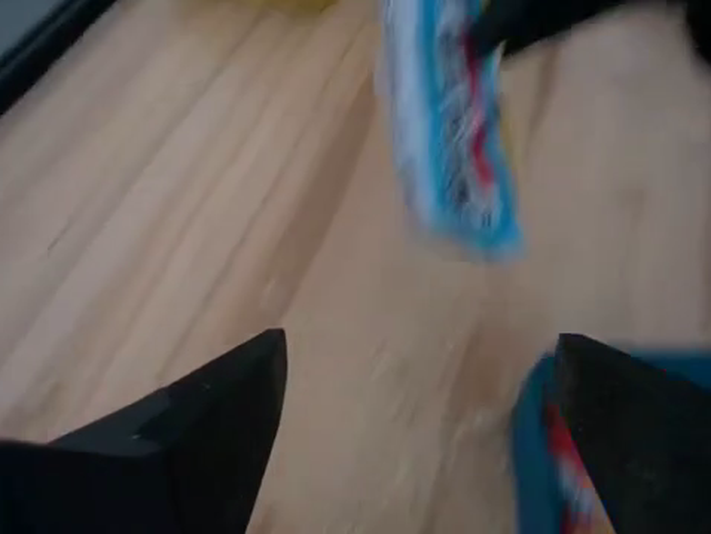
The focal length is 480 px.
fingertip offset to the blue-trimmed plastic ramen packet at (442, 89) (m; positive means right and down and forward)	[0.010, -0.058, 0.084]
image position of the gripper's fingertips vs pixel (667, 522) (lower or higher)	higher
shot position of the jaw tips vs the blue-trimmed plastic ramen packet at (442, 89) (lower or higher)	lower
